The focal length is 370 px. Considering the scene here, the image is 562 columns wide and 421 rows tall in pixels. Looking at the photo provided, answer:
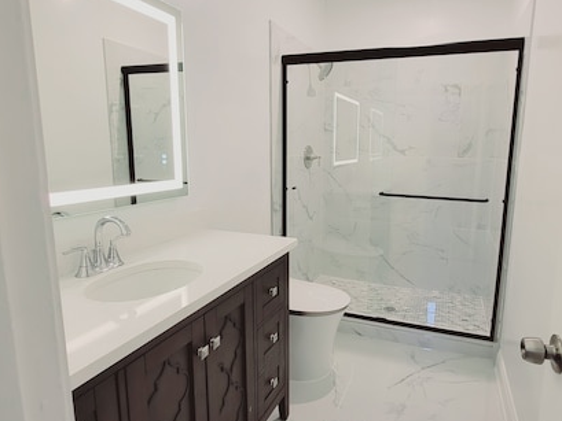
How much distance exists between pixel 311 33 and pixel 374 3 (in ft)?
1.78

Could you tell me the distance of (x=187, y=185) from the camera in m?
1.62

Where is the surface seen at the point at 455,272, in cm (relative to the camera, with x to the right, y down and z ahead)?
(141, 50, 279)

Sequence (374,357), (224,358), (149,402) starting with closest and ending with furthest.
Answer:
1. (149,402)
2. (224,358)
3. (374,357)

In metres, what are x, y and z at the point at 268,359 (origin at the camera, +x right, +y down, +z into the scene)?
(-0.04, 0.61, 1.52)

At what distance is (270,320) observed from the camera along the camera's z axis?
4.88 ft

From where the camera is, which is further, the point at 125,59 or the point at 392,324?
the point at 392,324

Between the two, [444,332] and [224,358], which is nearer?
[224,358]

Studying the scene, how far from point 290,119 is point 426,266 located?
1.64m

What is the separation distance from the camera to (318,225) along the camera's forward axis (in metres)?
3.06

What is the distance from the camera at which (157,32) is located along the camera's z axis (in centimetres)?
147

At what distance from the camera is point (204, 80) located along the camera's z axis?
167 cm

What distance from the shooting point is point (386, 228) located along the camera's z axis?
121 inches

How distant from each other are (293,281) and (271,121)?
3.19 feet

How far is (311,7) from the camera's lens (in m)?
2.56

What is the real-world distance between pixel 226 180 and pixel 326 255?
156 centimetres

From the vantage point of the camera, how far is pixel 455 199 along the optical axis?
8.99ft

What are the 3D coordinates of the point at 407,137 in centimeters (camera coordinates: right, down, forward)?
(105, -60, 287)

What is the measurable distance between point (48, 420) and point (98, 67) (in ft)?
4.03

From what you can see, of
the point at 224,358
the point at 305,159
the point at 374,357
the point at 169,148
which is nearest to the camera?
the point at 224,358

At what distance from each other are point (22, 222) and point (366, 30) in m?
2.84

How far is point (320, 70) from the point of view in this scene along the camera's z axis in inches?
106
